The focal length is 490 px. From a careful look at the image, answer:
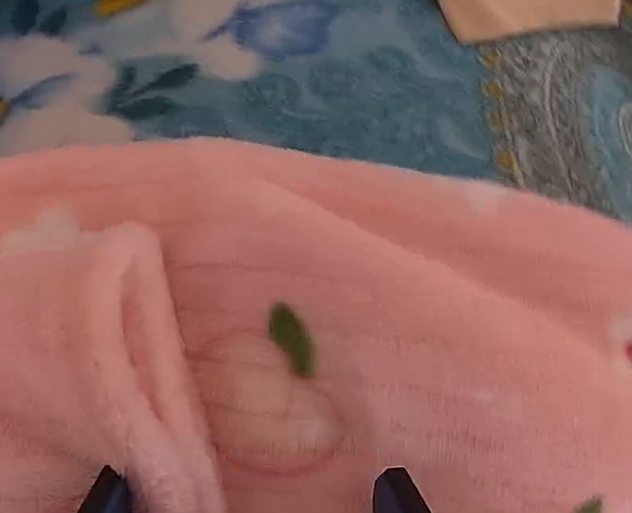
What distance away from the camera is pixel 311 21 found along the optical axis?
0.571ft

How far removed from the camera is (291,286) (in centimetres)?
12.7

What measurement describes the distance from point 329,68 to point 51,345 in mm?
133

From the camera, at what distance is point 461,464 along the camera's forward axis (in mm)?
122

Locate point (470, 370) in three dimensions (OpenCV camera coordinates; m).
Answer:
(0.043, 0.030, 0.126)

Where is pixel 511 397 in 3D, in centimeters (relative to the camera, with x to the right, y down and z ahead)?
(5.6, 3.7, 12.6)

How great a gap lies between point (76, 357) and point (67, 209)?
0.046 meters

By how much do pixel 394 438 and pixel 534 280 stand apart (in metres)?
0.067

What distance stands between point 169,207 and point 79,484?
0.077m

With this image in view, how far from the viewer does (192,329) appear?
0.125m

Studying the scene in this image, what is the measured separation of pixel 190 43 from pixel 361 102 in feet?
0.218

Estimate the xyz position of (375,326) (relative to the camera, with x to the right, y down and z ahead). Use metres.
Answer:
(0.016, 0.018, 0.127)

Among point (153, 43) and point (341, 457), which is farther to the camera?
point (153, 43)

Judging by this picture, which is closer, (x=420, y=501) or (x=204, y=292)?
(x=420, y=501)

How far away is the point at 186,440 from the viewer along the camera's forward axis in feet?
0.348

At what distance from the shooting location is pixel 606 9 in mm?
179

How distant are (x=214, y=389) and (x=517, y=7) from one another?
0.194 m

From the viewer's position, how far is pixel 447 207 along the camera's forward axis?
0.475ft

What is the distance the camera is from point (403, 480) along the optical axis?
0.329 feet

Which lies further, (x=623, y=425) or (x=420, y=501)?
(x=623, y=425)

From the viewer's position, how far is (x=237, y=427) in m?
0.119
